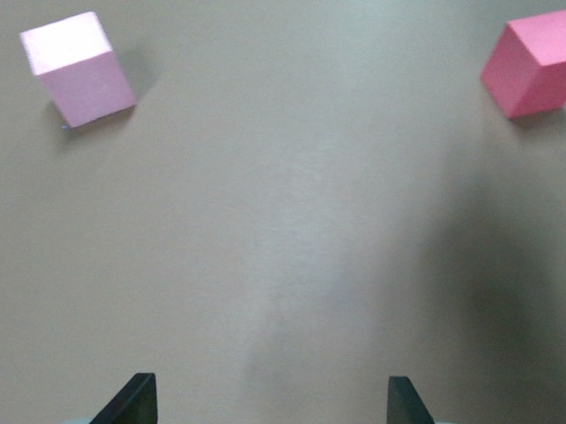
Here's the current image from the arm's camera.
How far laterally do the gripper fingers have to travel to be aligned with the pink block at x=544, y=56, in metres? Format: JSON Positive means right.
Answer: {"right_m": 0.211}
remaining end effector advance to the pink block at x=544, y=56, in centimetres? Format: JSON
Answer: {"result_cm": 17.4}
